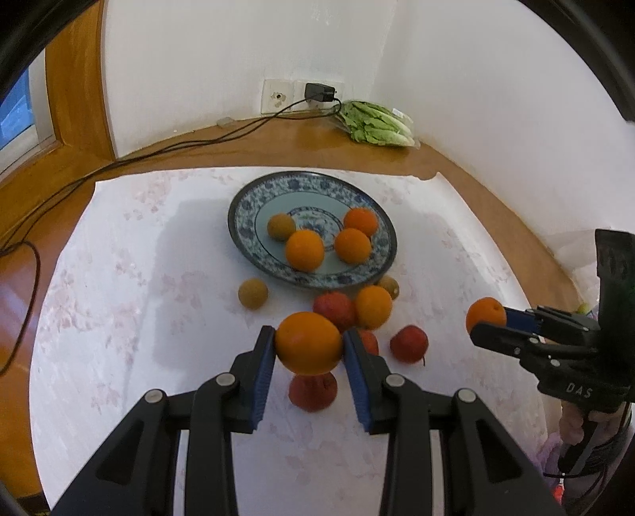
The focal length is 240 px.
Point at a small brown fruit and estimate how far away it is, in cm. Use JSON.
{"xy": [281, 226], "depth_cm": 21.9}
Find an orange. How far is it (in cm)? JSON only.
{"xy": [308, 343], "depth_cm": 10.4}
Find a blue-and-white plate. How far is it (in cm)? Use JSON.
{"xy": [246, 199], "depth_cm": 24.8}
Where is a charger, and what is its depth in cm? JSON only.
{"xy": [320, 92], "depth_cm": 44.6}
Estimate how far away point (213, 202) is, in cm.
25.8
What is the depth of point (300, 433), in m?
0.140
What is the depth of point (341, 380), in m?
0.168
